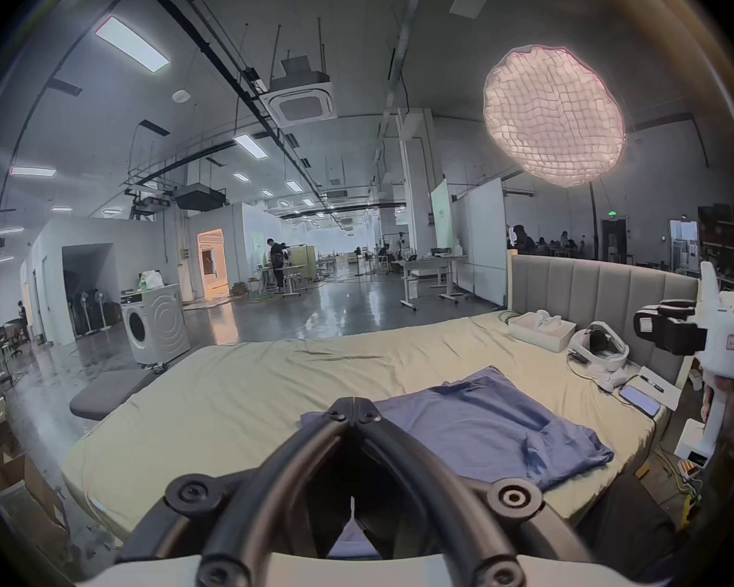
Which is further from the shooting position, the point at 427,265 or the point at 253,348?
the point at 427,265

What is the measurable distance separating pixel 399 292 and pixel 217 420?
4.370 meters

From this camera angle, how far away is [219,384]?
2.440 feet

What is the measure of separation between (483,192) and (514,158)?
7.030 feet

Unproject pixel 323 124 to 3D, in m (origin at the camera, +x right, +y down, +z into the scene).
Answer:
(-1.222, -4.954, 5.607)

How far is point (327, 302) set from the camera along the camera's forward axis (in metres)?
4.535

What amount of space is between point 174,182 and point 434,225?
767.6cm

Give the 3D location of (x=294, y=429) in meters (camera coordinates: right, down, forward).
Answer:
(-0.184, 0.350, 0.515)

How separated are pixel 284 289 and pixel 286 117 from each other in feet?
13.746

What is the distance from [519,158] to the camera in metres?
1.085

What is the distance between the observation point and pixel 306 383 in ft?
2.477

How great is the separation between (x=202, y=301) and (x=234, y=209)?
2.980m

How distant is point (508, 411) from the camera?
48.2cm

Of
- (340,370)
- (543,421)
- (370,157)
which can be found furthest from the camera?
(370,157)

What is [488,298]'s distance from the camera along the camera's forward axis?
325.8cm

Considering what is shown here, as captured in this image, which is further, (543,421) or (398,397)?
(398,397)

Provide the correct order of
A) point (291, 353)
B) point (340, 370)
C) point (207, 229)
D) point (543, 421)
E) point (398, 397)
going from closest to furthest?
point (543, 421) → point (398, 397) → point (340, 370) → point (291, 353) → point (207, 229)

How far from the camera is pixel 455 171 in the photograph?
254.34 inches

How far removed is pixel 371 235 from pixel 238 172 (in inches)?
193.05

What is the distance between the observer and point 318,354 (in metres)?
1.004

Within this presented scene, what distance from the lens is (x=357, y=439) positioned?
77 millimetres

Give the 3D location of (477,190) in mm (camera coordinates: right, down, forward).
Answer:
(1714, -1589, 3148)
